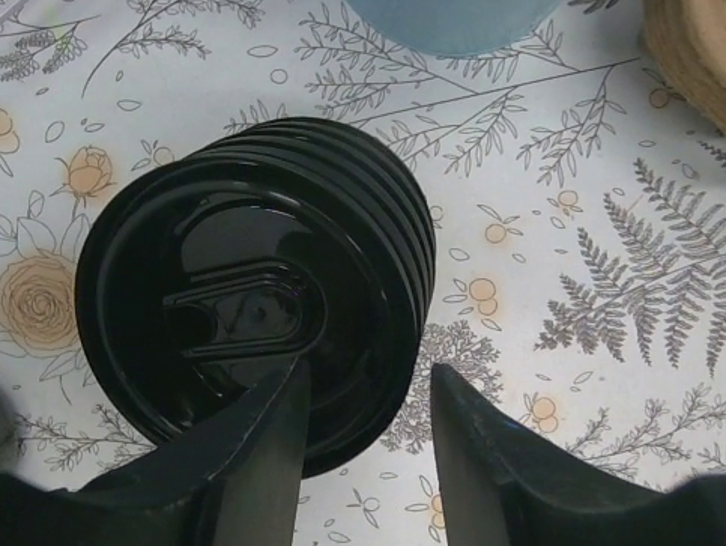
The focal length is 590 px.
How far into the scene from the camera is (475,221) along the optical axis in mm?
246

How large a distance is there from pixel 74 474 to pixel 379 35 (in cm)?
22.0

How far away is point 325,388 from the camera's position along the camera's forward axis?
163 mm

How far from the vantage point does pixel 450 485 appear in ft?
0.364

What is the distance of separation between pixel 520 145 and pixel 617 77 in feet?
0.159

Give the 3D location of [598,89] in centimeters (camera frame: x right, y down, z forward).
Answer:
(9.7, -7.5, 24.4)

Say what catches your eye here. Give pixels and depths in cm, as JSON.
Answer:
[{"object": "sip lid", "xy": [257, 316], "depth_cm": 16.5}]

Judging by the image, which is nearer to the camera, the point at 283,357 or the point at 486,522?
the point at 486,522

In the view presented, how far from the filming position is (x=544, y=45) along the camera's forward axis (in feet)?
0.791

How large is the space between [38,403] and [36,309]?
40 millimetres

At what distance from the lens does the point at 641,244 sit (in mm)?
250

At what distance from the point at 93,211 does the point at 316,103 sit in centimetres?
9.8

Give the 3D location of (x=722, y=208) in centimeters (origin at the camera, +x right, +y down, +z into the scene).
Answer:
(15.5, -2.8, 25.1)

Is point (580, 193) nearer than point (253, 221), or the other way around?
point (253, 221)

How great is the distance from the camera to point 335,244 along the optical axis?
0.474ft

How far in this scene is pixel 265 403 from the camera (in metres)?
0.108

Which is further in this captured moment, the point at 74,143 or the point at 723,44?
the point at 74,143

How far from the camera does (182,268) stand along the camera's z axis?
16.2 cm
